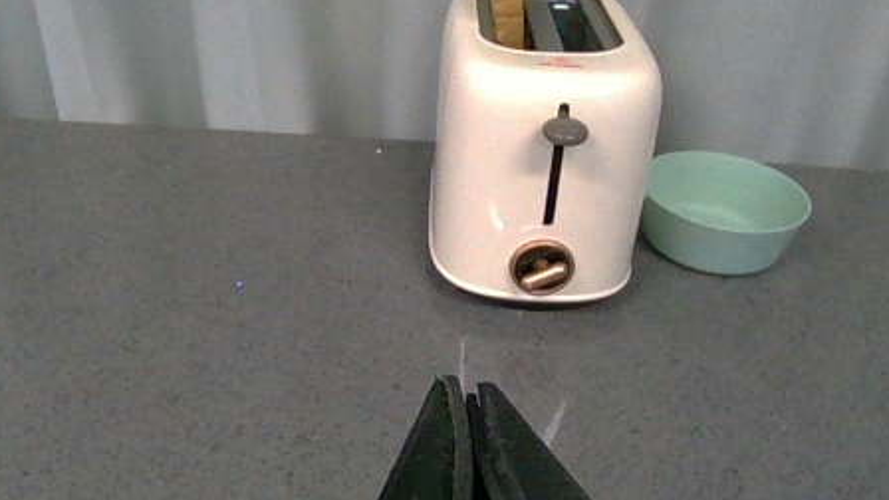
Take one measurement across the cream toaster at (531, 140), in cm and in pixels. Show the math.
Actual size ≈ 12.8 cm
Opposite edges: (437, 133), (652, 151)
Apparent size = √((652 - 437)² + (151 - 133)²) = 216 px
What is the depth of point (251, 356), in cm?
47.7
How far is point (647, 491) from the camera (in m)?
0.396
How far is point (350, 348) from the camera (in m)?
0.486
